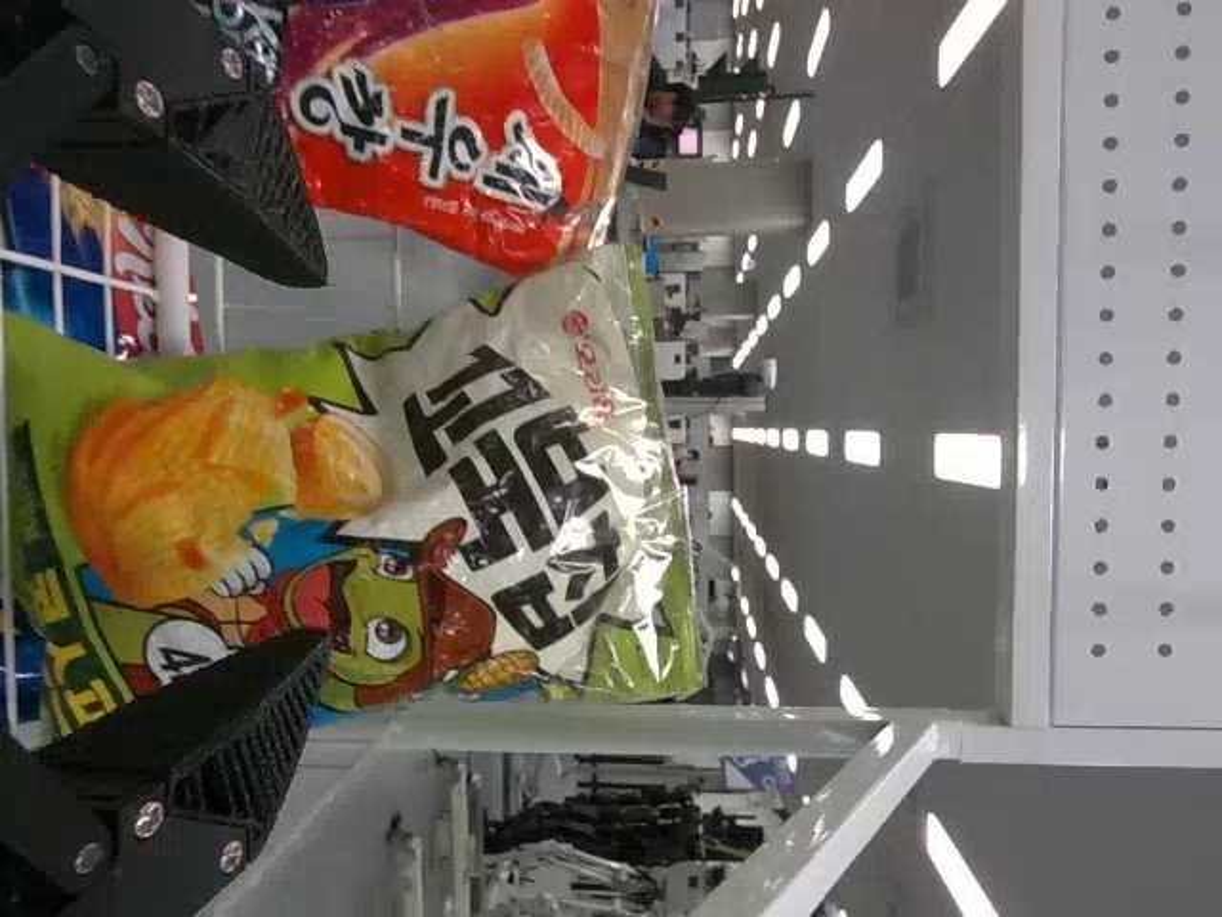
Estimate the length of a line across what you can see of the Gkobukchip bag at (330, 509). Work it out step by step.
Real span: about 21.0 cm
Endpoints: (14, 547), (673, 468)
Apparent span = sqrt((673 - 14)^2 + (547 - 468)^2) = 664 px
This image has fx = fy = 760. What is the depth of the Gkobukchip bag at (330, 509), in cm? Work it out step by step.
Depth = focal length * real span / apparent span = 760 * 21.0 / 664 = 24.0 cm
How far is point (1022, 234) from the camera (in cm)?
28.0
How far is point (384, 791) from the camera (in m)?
2.803
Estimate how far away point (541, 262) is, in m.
0.283
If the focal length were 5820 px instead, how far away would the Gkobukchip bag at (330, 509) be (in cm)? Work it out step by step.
Depth = focal length * real span / apparent span = 5820 * 21.0 / 664 = 184.1 cm
